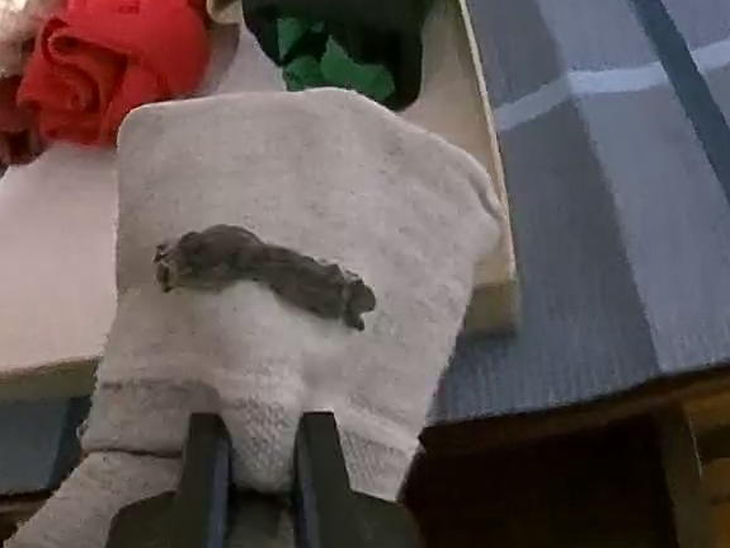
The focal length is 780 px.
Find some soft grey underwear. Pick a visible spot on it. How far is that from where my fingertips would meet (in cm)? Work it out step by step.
Where the fingertips would meet: at (257, 448), depth ~ 12.9 cm
Soft grey underwear: at (307, 249), depth ~ 12.3 cm
Forward = object depth - fingertip depth = 12.3 - 12.9 = -0.6 cm
Right of the fingertips ~ 0.8 cm
Down from the fingertips ~ -3.4 cm
Total distance = sqrt(forward**2 + right**2 + down**2) = sqrt((-0.6)**2 + 0.8**2 + (-3.4)**2) = 3.5 cm
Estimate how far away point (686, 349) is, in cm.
17.0
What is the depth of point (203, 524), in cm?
8.9
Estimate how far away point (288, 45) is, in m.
0.254
